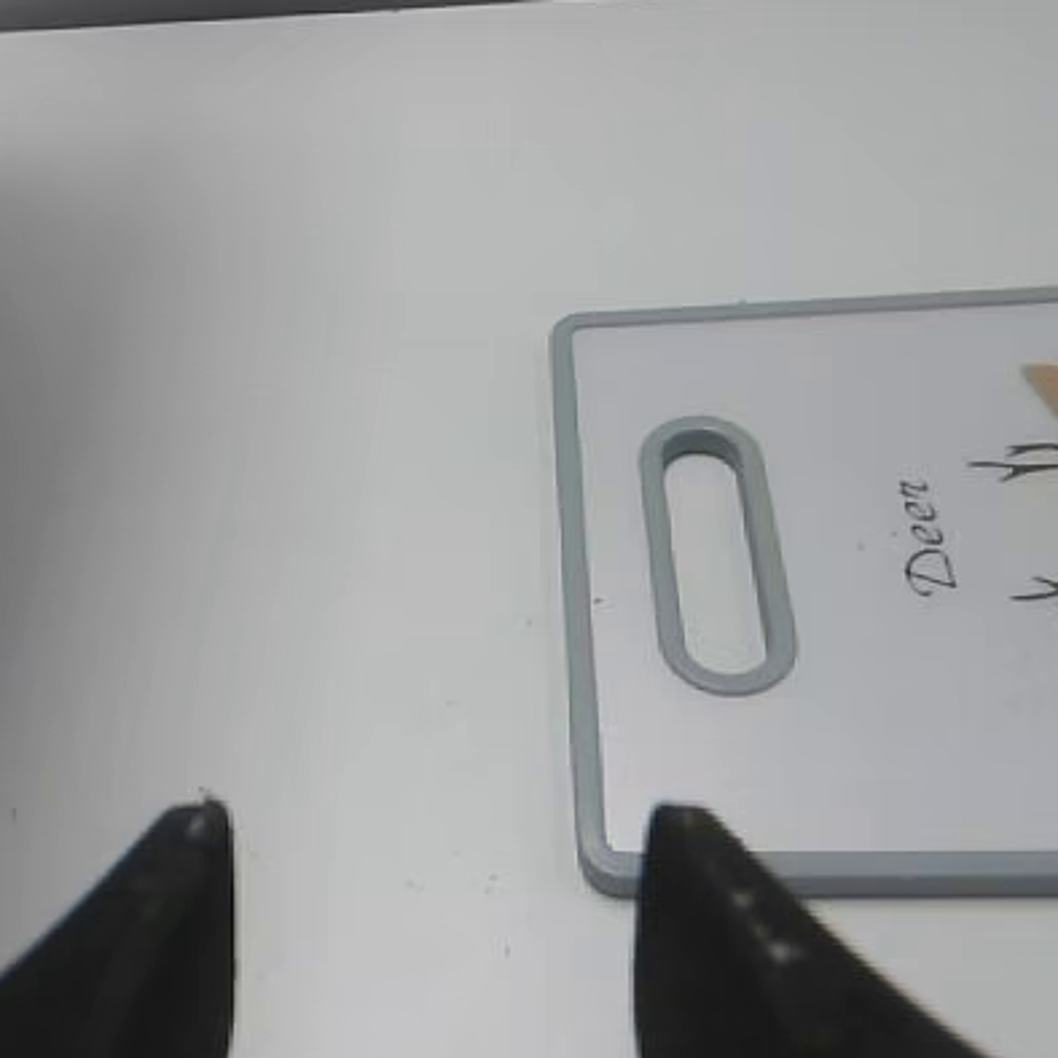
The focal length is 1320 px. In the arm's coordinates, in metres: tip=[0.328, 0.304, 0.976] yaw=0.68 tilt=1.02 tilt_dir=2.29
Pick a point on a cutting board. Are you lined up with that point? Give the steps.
Cutting board: pixel (900, 694)
Where the gripper would land, going straight down: below the picture
Offset right in the picture ≈ 0.123 m
Offset up in the picture ≈ 0.152 m
Picture right, in the arm's axes = (cos(yaw), sin(yaw)) = (cos(0.68), sin(0.68)) = (0.778, 0.629)
Picture up, in the arm's axes = (-sin(yaw), cos(yaw)) = (-0.629, 0.778)
Move = offset right · picture right + offset up · picture up = 0.123 · (0.778, 0.629) + 0.152 · (-0.629, 0.778) = (0.000, 0.196) m
New position = tip + move = (0.328, 0.304) + (0.000, 0.196) = (0.328, 0.500) m
Distance to move = √(0.000² + 0.196²) = 0.196 m
Lined up (within 0.02 m)? 0.196 ≥ 0.02, so no
